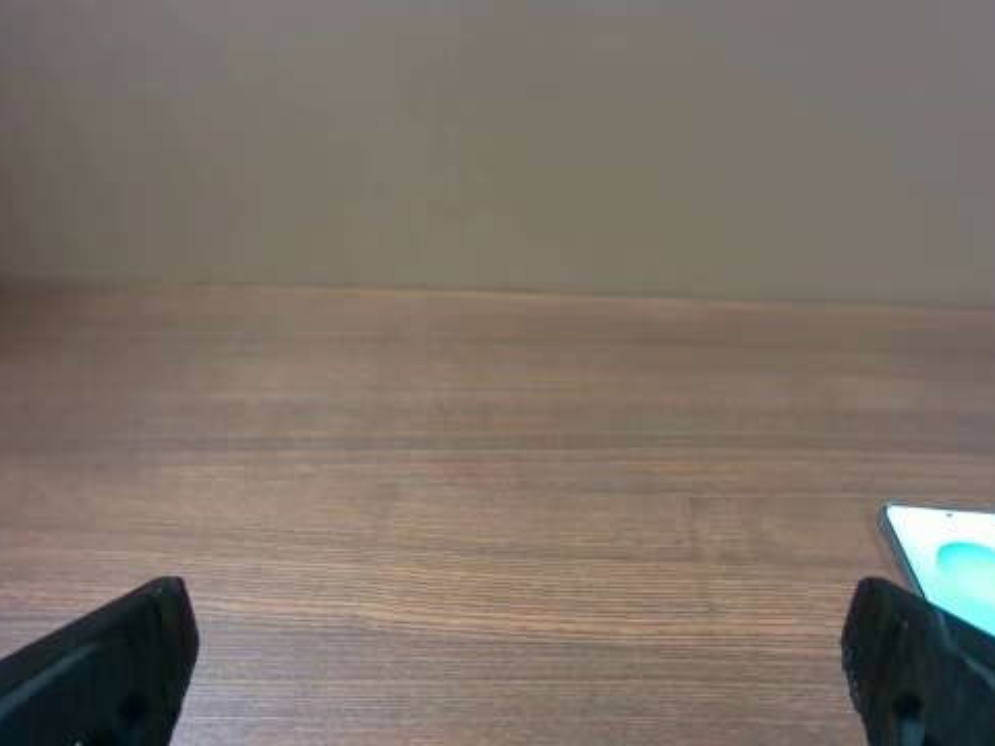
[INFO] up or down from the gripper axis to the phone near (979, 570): down
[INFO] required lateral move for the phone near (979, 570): right
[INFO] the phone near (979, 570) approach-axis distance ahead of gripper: 7.1in
